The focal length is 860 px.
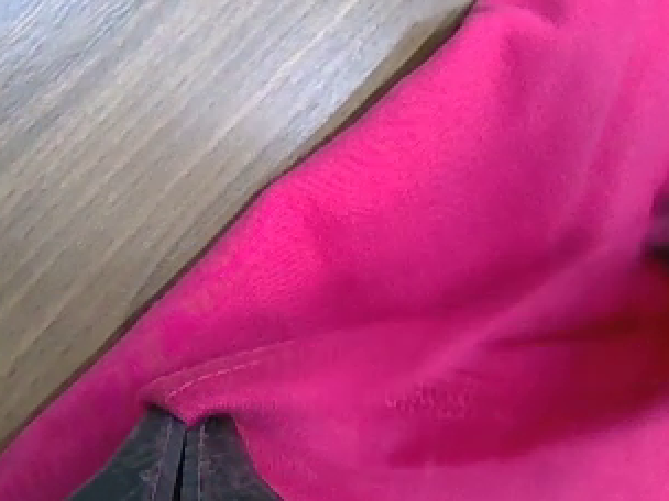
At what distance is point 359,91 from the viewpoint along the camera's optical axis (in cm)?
18.4

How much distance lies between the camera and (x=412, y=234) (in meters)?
0.190

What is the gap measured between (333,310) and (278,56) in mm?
53

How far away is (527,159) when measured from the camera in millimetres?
205

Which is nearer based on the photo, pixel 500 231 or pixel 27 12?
pixel 27 12

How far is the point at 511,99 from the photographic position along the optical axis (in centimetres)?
20.1

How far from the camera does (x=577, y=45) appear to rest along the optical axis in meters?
0.210

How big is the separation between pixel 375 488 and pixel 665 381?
0.090m

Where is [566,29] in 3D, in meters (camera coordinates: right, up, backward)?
(0.052, 0.050, -0.208)

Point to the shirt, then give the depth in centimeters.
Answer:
[549, 291], 21.3 centimeters

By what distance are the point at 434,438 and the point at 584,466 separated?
49mm

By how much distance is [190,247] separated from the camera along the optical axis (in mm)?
164

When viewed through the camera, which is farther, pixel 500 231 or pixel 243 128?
pixel 500 231

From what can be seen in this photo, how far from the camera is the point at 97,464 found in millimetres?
152

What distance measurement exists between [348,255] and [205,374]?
0.131ft

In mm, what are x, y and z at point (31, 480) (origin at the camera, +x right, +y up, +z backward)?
(-54, -41, -146)

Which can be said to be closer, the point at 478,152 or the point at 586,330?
the point at 478,152

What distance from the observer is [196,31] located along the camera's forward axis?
0.529ft
